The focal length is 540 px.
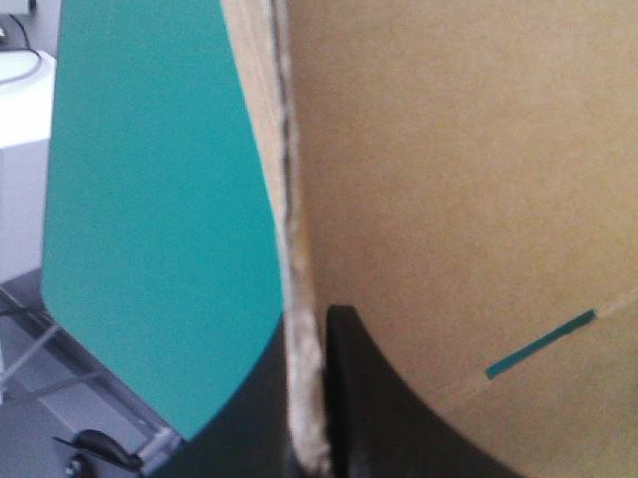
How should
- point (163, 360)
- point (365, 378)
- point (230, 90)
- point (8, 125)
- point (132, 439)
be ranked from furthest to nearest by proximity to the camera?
1. point (132, 439)
2. point (8, 125)
3. point (163, 360)
4. point (230, 90)
5. point (365, 378)

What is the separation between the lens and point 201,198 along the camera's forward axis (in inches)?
15.67

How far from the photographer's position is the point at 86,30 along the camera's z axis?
400 mm

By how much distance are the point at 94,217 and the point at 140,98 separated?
0.430 ft

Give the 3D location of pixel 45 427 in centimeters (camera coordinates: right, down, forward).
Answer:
(-100.3, 68.9, 205.1)

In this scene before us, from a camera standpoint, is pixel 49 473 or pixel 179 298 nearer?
pixel 179 298

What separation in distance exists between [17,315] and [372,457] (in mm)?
2212

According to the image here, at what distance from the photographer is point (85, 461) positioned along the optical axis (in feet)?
4.86

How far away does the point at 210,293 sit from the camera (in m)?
0.43

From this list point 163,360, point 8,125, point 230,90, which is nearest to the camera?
point 230,90

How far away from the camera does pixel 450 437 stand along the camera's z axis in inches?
2.85

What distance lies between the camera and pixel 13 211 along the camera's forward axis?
1.21 meters

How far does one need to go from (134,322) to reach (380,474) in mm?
468

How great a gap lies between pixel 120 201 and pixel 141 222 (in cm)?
2.6

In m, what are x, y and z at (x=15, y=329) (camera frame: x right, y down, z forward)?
(-1.079, 0.321, 1.969)

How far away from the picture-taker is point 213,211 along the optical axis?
1.297ft

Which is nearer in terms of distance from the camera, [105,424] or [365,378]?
[365,378]

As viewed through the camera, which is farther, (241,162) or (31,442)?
(31,442)

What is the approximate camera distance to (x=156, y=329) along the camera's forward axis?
1.578 ft

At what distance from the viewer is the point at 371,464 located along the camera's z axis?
6.5 cm

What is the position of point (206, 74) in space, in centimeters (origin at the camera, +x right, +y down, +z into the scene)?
(-7.4, -11.0, 35.5)

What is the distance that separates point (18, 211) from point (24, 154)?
0.477ft

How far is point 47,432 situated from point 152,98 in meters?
2.04
